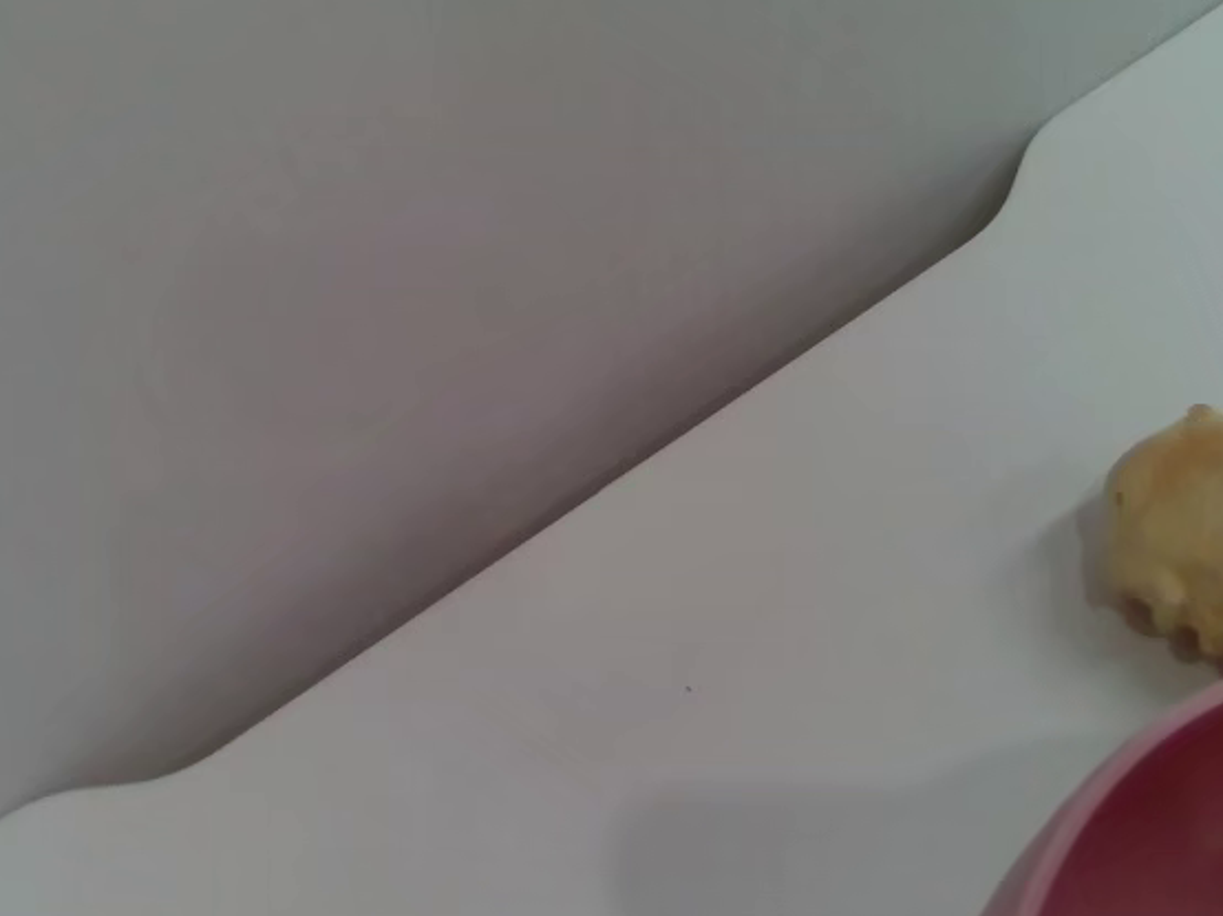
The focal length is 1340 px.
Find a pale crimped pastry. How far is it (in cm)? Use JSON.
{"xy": [1206, 497], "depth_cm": 33.6}
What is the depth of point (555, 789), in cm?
37.3
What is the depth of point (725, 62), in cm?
38.4
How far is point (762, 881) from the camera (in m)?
0.343
